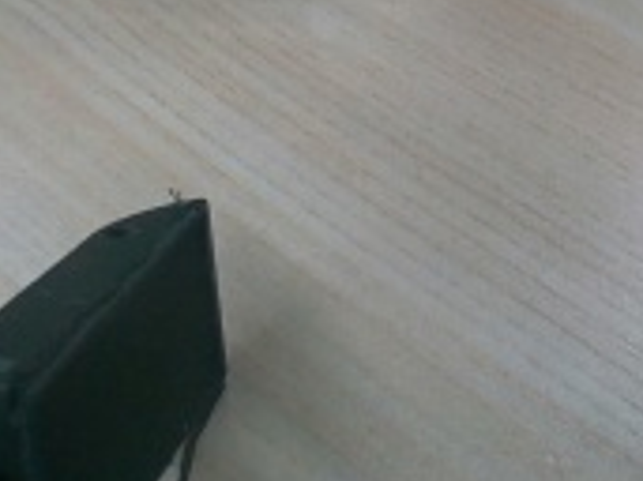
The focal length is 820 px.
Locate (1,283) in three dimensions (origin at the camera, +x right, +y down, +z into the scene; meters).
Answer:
(-0.041, 0.005, 0.118)

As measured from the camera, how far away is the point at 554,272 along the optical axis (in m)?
0.10

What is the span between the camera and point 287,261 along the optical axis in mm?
112

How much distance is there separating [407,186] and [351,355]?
0.98 inches

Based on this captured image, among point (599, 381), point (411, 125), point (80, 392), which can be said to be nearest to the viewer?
point (80, 392)

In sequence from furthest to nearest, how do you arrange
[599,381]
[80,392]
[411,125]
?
[411,125] → [599,381] → [80,392]

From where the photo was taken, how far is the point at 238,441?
0.339 feet

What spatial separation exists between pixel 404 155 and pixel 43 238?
5.0 cm

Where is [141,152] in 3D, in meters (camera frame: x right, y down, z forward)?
(-0.025, -0.013, 0.123)

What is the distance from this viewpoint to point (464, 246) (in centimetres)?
10.9

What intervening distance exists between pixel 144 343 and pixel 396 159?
0.168 feet

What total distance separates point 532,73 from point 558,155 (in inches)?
0.58

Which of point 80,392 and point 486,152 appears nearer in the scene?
point 80,392

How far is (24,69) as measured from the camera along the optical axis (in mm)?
133

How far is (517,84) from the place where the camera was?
118mm

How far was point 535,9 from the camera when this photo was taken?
0.12 metres

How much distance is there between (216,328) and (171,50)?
5.6 centimetres

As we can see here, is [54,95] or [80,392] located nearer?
[80,392]

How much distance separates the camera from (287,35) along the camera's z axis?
128 millimetres

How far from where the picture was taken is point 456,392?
10.1cm

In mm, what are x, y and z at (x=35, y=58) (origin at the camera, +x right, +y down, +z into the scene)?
(-42, -28, 134)

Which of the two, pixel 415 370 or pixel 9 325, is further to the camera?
pixel 415 370
